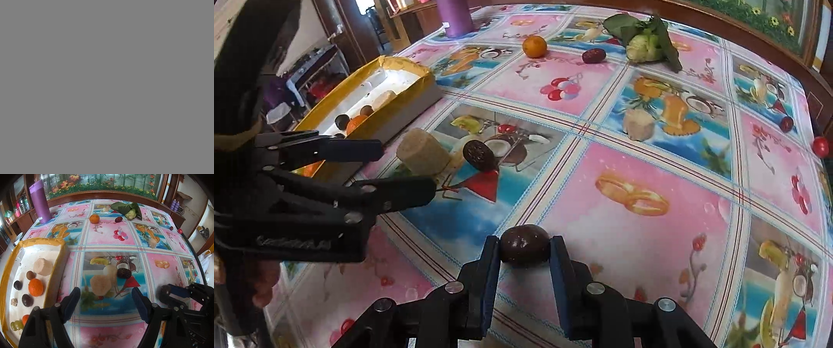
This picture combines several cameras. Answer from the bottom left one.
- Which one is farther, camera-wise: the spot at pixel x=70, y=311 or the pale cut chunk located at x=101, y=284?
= pale cut chunk located at x=101, y=284
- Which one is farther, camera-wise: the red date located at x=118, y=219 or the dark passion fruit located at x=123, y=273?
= red date
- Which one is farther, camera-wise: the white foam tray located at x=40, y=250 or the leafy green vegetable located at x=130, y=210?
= leafy green vegetable
